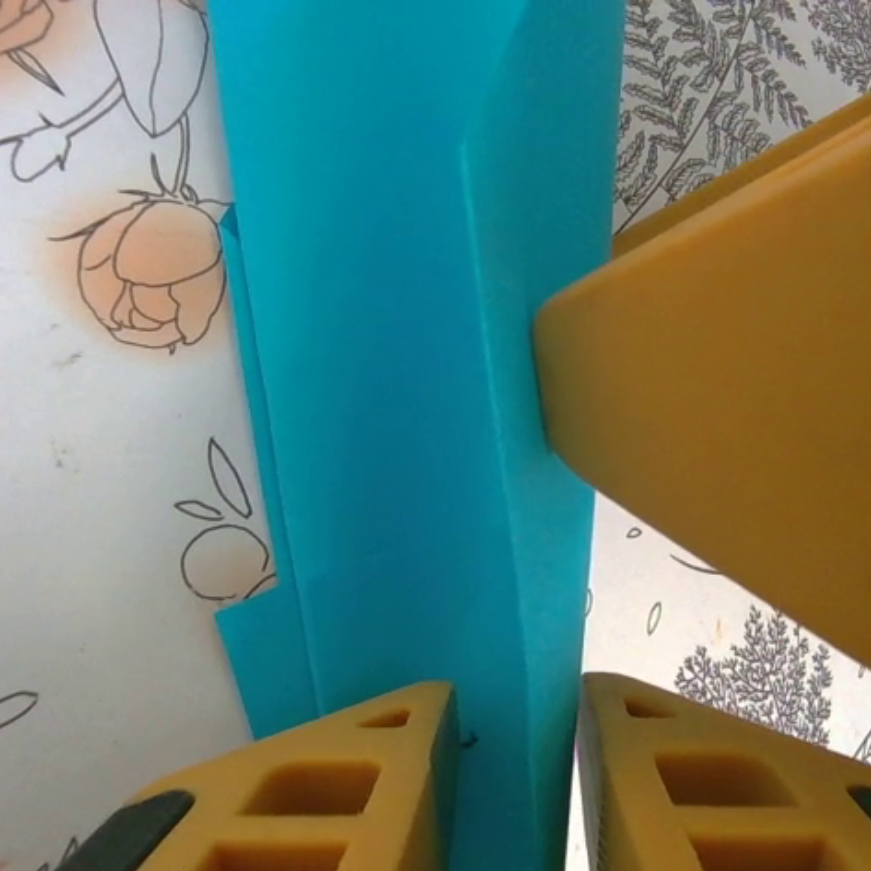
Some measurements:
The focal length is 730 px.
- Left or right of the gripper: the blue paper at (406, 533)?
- Left
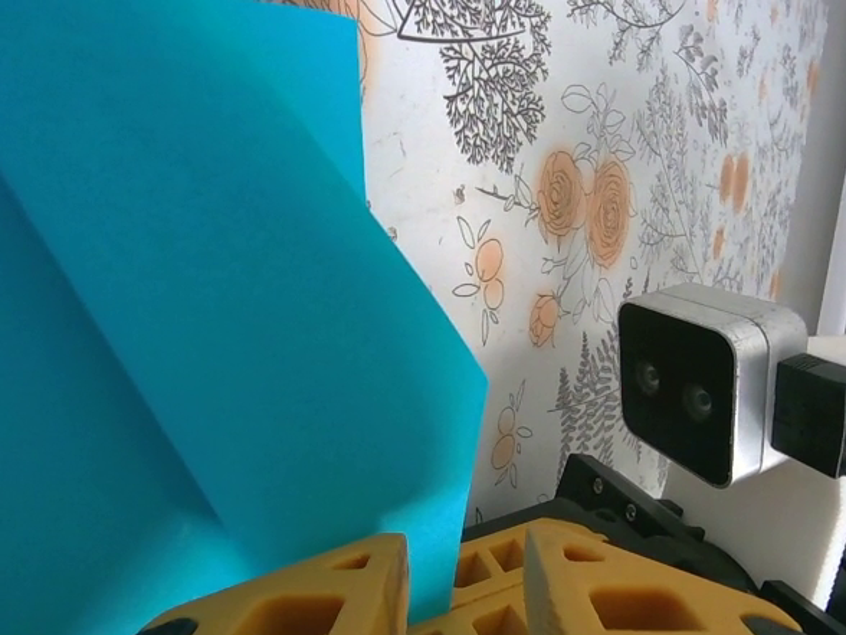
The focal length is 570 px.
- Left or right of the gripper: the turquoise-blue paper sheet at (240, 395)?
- Left
